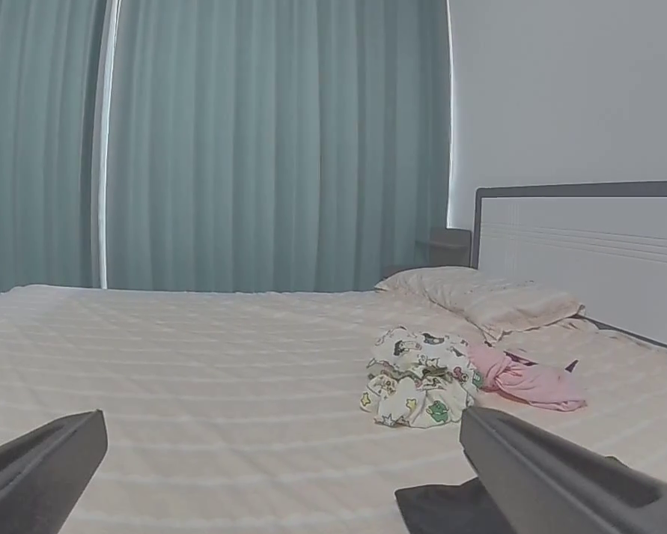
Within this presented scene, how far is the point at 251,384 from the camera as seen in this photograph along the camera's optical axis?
0.756 metres

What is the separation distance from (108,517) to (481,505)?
436 mm

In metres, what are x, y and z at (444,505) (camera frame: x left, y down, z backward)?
(-0.137, 0.284, -0.425)

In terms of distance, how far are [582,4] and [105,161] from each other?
6.841 ft

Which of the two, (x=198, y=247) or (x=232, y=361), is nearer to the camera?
(x=232, y=361)

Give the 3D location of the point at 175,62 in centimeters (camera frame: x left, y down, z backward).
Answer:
(75.0, -98.7, -161.7)

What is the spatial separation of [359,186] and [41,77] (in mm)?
1727

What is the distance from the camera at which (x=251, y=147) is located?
1.782 metres

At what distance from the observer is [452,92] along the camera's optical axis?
6.434 feet

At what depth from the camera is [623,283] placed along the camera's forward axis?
1.035 metres

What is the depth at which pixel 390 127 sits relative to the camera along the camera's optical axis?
1948 mm

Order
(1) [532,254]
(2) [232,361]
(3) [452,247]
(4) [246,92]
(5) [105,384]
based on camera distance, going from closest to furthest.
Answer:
(5) [105,384] < (2) [232,361] < (1) [532,254] < (4) [246,92] < (3) [452,247]

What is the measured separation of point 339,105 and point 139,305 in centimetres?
133.7

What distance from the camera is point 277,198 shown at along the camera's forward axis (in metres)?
1.857

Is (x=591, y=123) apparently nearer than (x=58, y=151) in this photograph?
Yes

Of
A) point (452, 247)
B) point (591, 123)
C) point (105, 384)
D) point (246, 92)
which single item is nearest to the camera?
point (105, 384)

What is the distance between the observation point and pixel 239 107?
173.4cm

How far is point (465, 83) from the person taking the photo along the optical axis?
1.840m

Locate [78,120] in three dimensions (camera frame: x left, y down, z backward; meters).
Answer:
(1.215, -0.692, -1.535)

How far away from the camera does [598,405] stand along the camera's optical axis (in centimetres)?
68.5

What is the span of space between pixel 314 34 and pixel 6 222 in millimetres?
1844

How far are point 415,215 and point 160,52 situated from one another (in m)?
1.559
